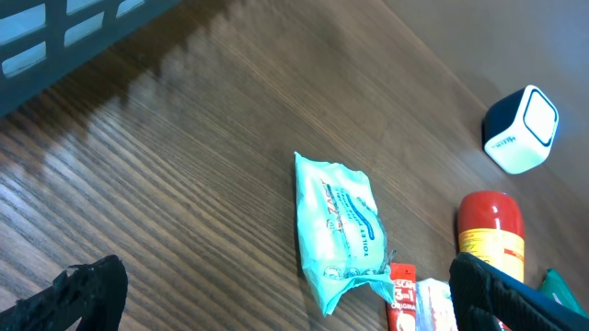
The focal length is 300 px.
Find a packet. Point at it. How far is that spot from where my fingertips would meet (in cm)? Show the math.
Where the fingertips would meet: at (292, 271), depth ≈ 9.5 cm
Packet: at (342, 235), depth ≈ 20.8 cm
Forward = object depth - fingertip depth = 20.8 - 9.5 = 11.3 cm
Right of the fingertips ≈ 3.4 cm
Down from the fingertips ≈ 1.5 cm
Distance = sqrt(forward^2 + right^2 + down^2) = sqrt(11.3^2 + 3.4^2 + 1.5^2) = 11.9 cm
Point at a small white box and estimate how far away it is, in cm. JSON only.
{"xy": [520, 124], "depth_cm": 46.0}
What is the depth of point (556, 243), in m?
0.49
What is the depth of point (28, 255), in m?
0.14
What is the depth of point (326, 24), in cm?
38.9
